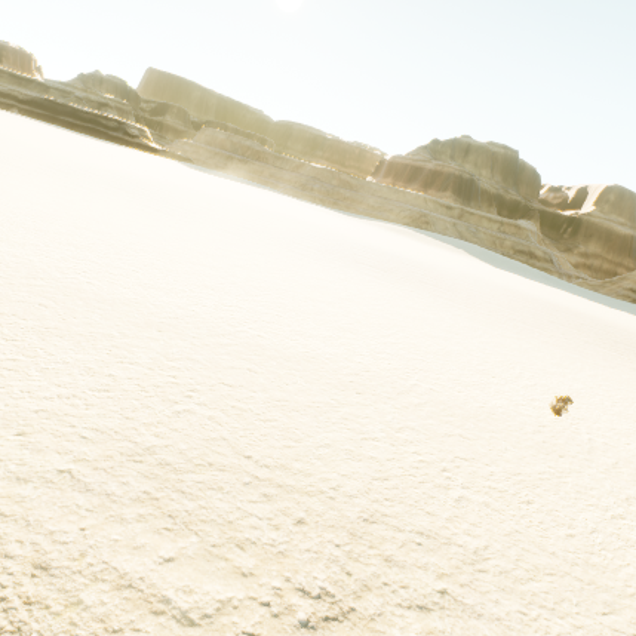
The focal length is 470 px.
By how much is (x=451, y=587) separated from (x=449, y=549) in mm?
556

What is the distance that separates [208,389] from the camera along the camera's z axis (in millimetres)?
7011

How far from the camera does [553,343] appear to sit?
2018cm

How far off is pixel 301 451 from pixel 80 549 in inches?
113

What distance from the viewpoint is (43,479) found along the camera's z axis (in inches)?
174

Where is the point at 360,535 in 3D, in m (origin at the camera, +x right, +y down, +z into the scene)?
(0.43, 2.17, 5.10)

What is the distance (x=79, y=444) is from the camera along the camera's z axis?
16.5 feet

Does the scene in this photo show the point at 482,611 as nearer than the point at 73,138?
Yes

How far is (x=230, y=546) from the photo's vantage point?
442 cm

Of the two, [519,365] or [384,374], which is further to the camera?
[519,365]

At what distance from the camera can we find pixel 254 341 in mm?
9438

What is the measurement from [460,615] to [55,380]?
16.7 ft

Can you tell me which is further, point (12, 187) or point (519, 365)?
point (12, 187)

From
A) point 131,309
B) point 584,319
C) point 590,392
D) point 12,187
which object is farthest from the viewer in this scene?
point 584,319

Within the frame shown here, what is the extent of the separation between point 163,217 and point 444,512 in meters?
18.7

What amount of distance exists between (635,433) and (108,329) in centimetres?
1158

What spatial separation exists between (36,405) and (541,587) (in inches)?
225

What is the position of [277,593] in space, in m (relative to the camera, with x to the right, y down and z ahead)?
(-0.33, 2.20, 4.13)

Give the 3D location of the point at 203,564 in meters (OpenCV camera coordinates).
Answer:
(-0.95, 2.00, 4.16)

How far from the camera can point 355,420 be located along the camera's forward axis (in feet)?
24.8

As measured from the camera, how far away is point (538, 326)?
23491 mm

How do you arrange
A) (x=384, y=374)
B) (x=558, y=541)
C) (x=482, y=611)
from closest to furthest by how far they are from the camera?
(x=482, y=611)
(x=558, y=541)
(x=384, y=374)

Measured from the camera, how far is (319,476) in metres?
5.85
